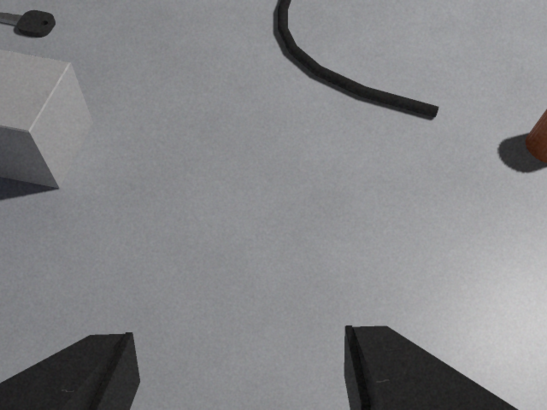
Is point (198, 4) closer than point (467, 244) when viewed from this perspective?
No

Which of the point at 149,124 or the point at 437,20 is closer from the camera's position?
the point at 149,124

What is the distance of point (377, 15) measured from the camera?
33.6 centimetres

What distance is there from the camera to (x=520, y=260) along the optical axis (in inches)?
9.65

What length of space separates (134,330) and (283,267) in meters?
0.070

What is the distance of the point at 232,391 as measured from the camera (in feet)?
0.680

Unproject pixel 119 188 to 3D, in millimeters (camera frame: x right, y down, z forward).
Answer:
(-75, -8, 255)

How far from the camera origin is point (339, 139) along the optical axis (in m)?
0.279

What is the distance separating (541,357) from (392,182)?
0.105 m

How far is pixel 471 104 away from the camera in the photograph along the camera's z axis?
29.8cm

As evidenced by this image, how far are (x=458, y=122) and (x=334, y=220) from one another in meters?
0.101

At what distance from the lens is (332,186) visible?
10.33 inches

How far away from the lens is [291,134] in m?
0.279

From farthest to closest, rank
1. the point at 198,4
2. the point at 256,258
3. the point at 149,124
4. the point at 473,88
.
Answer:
the point at 198,4
the point at 473,88
the point at 149,124
the point at 256,258

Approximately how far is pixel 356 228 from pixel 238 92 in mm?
105

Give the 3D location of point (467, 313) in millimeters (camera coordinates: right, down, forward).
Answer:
(87, 49, 229)

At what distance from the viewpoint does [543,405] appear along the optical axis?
8.26 inches
